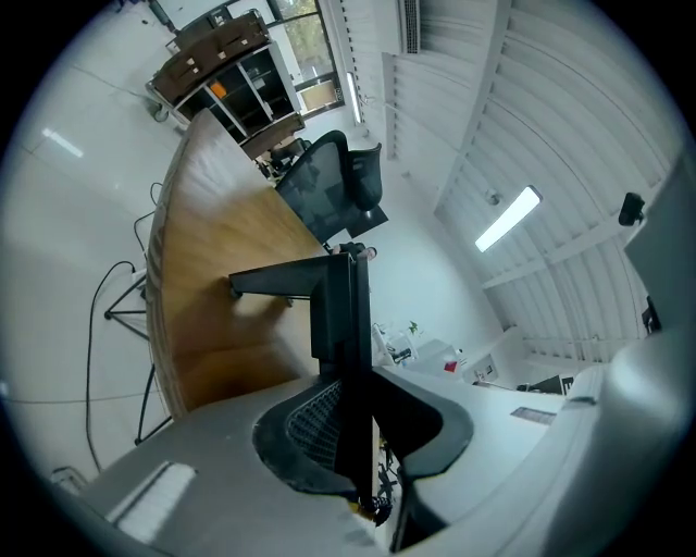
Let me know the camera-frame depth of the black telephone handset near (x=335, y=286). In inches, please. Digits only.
4.0

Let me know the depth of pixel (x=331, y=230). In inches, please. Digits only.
31.1

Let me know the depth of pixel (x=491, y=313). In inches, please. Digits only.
86.0

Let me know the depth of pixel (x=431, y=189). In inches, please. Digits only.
100.3

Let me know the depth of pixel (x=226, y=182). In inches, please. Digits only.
6.2

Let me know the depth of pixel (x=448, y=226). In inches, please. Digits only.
101.6

